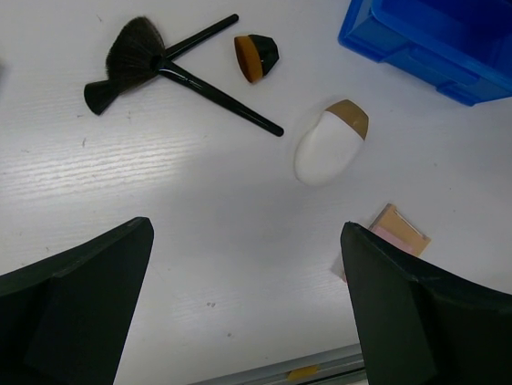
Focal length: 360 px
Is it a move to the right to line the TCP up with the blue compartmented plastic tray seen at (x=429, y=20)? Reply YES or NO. YES.
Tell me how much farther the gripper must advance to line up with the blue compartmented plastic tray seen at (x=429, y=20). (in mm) The forward distance from the fingertips along the tool axis to the blue compartmented plastic tray seen at (x=429, y=20) is 328 mm.
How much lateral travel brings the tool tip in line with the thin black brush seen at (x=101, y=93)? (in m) To line the gripper up with the thin black brush seen at (x=101, y=93), it needs to move 0.147 m left.
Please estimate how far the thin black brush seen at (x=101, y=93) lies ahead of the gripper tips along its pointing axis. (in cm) The approach depth from the fingertips to the thin black brush seen at (x=101, y=93) is about 20.3 cm.
